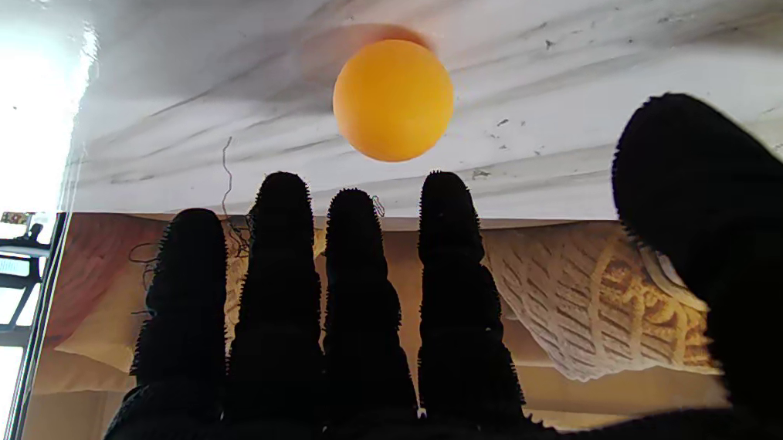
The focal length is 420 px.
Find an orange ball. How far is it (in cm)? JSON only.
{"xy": [393, 89], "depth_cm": 12.4}
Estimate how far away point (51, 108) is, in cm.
19.5
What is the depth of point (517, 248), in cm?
48.4
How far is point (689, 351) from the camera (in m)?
0.420
